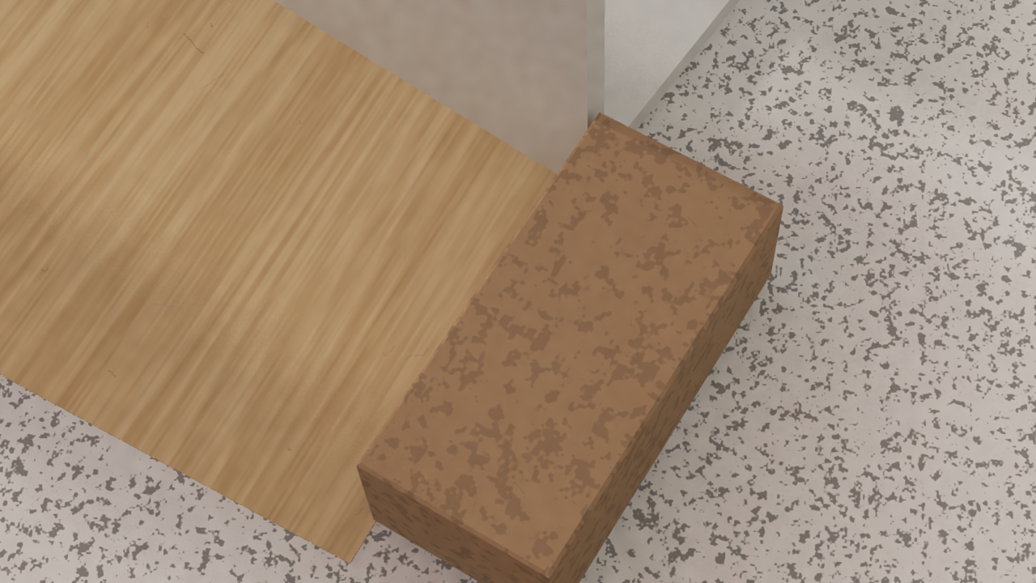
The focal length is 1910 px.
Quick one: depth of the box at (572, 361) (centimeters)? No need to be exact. 41 centimeters
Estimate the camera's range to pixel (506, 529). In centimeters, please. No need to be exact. 40 centimeters
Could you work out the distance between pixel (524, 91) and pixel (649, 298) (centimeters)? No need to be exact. 6 centimeters
